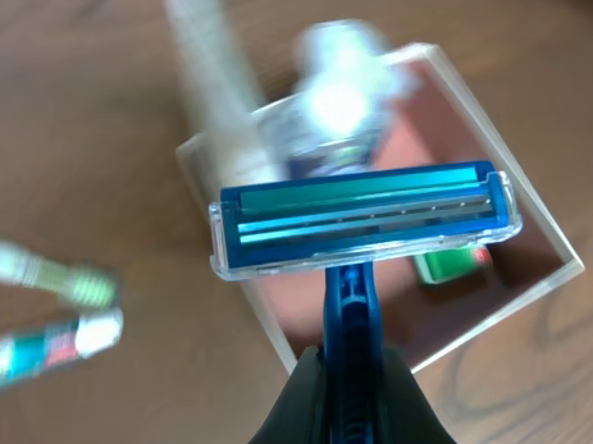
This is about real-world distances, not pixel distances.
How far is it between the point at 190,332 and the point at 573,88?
42.6cm

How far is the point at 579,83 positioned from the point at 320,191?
449mm

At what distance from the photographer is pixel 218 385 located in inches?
12.37

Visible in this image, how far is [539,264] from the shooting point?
0.917 ft

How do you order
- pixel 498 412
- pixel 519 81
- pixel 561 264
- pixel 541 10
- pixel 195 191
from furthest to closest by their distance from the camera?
pixel 541 10, pixel 519 81, pixel 195 191, pixel 498 412, pixel 561 264

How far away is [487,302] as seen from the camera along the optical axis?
32.5cm

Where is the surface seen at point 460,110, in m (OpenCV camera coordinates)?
(0.119, -0.081, 0.291)

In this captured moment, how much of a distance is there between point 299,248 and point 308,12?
40.9 cm

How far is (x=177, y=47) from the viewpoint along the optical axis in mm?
405

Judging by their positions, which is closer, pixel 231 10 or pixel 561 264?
pixel 561 264

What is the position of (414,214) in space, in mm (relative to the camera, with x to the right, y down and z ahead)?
(21, -1, 73)

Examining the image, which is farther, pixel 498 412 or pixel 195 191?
pixel 195 191

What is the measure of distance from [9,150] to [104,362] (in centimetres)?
19.8

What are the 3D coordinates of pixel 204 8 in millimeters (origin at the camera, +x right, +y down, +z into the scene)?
(-90, -211, 419)

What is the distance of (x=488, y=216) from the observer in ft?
0.24

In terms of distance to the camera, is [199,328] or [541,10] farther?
[541,10]

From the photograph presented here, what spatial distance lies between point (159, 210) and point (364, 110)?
196 mm

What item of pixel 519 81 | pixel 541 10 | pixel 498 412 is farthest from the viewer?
pixel 541 10

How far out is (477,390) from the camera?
1.011ft

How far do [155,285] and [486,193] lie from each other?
30.6cm

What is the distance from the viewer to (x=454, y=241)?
0.244 ft

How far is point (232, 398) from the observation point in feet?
1.02

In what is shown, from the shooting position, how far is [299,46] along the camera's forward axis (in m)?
0.41
